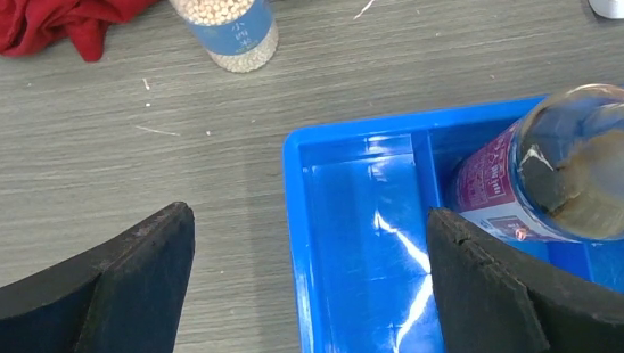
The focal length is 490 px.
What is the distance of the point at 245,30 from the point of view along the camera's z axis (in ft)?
1.054

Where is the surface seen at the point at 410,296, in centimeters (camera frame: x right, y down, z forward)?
(7.1, 8.6, 35.7)

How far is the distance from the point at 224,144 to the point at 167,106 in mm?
57

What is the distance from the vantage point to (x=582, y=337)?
0.207ft

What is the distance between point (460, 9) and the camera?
385mm

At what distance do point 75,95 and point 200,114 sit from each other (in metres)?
0.107

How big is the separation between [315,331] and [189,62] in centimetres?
23.7

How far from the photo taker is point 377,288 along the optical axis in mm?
359

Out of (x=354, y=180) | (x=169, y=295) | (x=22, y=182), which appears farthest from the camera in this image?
(x=22, y=182)

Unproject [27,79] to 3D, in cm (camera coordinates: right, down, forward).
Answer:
(-23.7, -8.1, 40.6)

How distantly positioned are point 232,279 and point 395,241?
0.408ft

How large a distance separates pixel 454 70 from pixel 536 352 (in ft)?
1.088

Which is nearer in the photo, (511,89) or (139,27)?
(511,89)

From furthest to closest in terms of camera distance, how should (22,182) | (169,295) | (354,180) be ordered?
(22,182), (354,180), (169,295)

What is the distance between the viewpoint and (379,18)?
1.276ft

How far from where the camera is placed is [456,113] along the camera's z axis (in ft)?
0.951

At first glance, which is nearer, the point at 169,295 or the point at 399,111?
the point at 169,295

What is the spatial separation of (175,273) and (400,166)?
0.854ft

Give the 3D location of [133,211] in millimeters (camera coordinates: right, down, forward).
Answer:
(-138, 27, 384)

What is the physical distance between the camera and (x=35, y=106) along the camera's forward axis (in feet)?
1.320

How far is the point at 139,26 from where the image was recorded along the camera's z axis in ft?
1.326

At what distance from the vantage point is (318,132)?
29.4 centimetres
